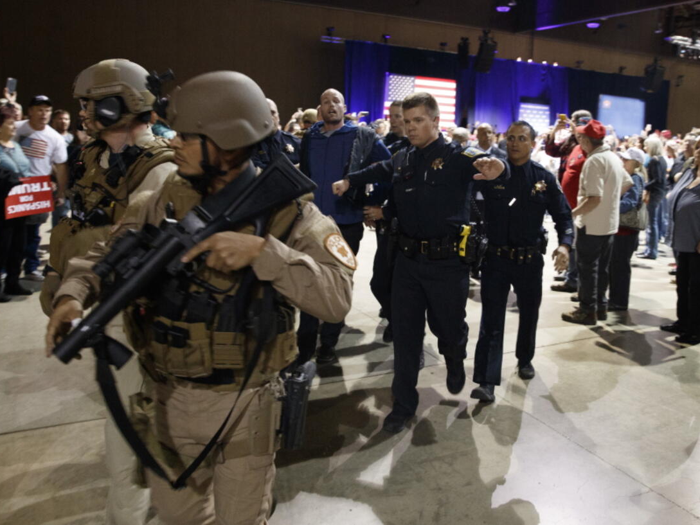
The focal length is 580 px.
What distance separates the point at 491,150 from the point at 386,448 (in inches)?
192

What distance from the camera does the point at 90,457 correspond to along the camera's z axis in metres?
2.89

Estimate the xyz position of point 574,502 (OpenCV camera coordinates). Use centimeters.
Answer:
(103, 110, 263)

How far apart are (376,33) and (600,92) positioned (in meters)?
8.34

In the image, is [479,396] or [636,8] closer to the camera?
[479,396]

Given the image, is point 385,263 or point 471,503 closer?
point 471,503

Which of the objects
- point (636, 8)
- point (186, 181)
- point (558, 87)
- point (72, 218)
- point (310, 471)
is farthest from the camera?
point (558, 87)

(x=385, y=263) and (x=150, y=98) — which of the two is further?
(x=385, y=263)

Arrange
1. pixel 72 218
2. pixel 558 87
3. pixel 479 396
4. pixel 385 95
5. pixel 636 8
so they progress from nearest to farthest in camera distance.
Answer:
pixel 72 218
pixel 479 396
pixel 636 8
pixel 385 95
pixel 558 87

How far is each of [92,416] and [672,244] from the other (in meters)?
4.62

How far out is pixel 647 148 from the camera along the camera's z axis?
29.1 feet

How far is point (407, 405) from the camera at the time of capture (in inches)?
128

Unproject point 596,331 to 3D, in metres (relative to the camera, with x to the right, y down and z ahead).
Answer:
(2.21, 0.62, 5.16)

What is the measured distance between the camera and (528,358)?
404 centimetres

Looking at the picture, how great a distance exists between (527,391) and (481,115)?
14.6m

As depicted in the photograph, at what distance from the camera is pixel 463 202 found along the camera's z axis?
127 inches

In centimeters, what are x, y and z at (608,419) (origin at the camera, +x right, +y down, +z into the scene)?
(156, 95, 347)

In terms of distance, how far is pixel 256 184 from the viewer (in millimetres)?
1553

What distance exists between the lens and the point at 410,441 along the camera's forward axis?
3.12 m

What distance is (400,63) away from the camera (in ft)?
50.8

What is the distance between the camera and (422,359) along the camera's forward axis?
13.7 feet

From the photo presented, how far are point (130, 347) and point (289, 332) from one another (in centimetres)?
93

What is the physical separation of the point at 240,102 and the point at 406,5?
51.2 feet
